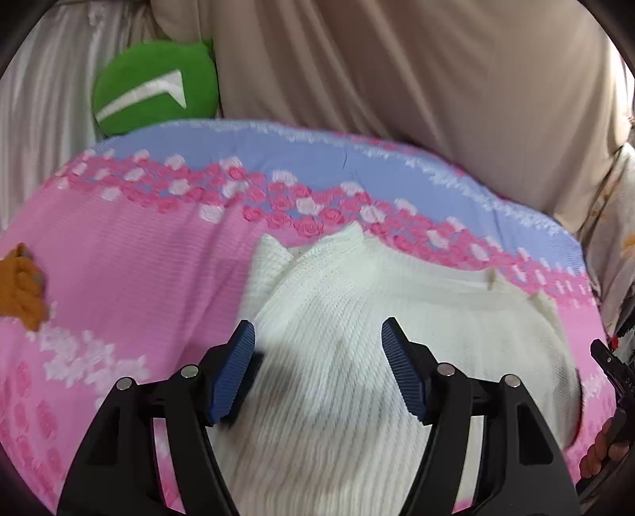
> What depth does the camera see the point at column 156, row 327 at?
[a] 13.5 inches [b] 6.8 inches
b
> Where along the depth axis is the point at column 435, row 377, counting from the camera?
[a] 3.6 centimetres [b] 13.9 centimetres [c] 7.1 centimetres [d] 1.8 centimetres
c
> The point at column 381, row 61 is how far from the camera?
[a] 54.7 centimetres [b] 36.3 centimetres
b
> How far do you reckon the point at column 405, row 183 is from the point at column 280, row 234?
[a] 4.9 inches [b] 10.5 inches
b
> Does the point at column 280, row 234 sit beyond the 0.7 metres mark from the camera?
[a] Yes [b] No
b
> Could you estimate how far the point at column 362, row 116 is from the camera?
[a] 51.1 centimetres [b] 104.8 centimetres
a
